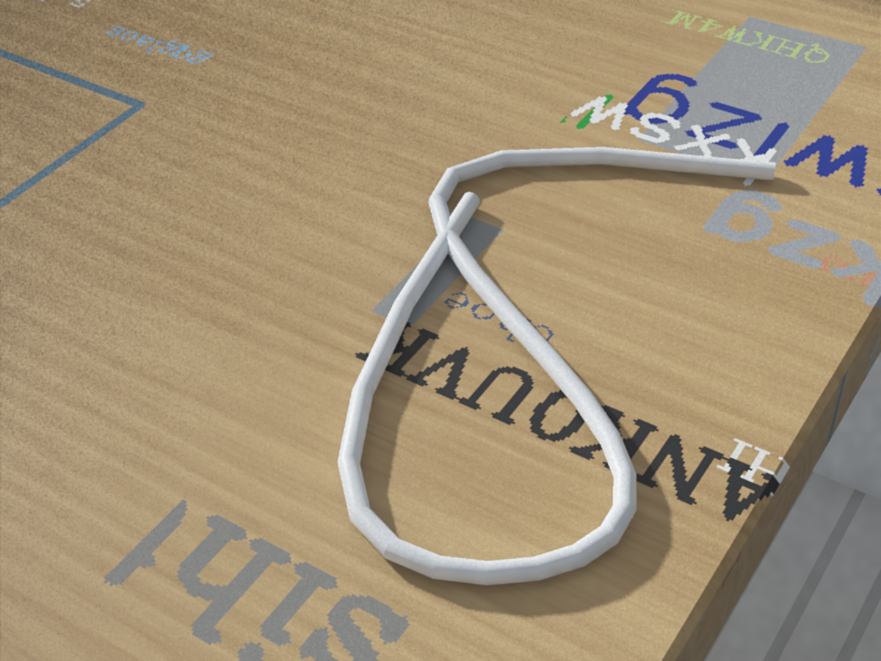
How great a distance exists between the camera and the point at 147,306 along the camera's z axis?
345mm

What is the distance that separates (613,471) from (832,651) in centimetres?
101.9

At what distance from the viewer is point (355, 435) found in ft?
0.988

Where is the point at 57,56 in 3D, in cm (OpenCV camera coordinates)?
(-13.1, -9.4, 44.2)

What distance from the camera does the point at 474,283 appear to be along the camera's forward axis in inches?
13.41

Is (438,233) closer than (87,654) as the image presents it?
No

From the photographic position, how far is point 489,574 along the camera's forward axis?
271mm

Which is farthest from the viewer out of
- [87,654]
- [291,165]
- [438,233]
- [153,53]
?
[153,53]

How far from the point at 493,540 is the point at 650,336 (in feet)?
0.249

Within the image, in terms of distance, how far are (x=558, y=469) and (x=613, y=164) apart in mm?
119

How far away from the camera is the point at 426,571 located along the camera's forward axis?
274mm

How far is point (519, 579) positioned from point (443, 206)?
0.127m

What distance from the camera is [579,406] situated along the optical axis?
30.7cm

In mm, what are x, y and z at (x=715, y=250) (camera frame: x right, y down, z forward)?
(75, -22, 353)

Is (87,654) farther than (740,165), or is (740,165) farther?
(740,165)

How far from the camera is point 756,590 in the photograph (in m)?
1.271

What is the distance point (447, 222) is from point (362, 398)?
7.0 cm

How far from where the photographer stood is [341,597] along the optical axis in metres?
0.274

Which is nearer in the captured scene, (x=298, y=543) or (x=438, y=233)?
(x=298, y=543)

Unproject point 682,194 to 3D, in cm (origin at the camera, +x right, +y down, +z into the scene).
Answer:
(7.0, -3.9, 37.1)

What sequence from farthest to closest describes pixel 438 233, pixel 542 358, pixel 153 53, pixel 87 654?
pixel 153 53 → pixel 438 233 → pixel 542 358 → pixel 87 654

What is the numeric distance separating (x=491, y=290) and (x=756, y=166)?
0.093 m

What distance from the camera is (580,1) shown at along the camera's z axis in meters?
0.455
